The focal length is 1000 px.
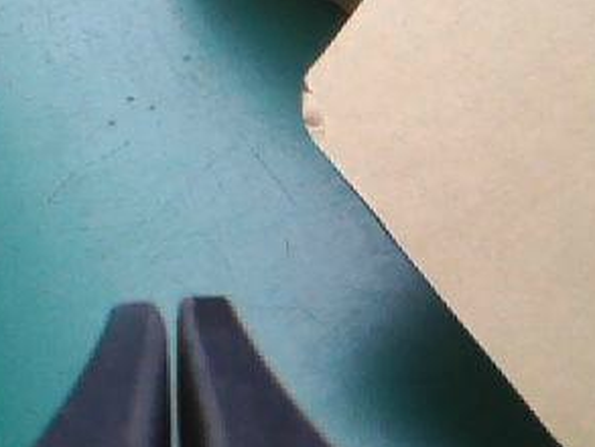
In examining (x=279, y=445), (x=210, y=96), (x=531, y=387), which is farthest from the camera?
(x=210, y=96)

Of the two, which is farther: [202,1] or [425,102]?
[202,1]

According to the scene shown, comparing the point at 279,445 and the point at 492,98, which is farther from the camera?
the point at 492,98

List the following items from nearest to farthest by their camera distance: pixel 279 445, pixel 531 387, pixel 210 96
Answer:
1. pixel 279 445
2. pixel 531 387
3. pixel 210 96

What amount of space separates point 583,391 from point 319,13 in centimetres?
20.4

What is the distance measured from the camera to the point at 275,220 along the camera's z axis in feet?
1.12

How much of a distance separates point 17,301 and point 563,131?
178mm

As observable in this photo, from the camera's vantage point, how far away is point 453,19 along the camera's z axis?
0.863ft

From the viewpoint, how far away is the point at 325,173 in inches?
13.86

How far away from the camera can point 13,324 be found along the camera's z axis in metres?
0.32

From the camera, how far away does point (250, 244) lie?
1.101 feet

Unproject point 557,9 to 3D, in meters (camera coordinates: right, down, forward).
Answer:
(0.064, -0.054, 0.258)

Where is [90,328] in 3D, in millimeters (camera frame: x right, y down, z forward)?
(-66, 33, 319)

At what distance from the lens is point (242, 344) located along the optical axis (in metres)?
0.11

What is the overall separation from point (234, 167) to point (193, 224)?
0.092 feet

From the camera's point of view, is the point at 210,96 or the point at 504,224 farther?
the point at 210,96

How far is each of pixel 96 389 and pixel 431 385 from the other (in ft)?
0.72

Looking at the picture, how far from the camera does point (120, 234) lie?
1.117 ft

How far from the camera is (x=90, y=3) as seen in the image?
0.41 metres

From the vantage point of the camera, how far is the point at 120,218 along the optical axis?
34.5 centimetres

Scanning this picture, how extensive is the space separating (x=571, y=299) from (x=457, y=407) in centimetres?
6.4

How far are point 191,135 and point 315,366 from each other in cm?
10.3

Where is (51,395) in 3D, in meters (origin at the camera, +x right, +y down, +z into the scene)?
(-0.074, 0.052, 0.306)
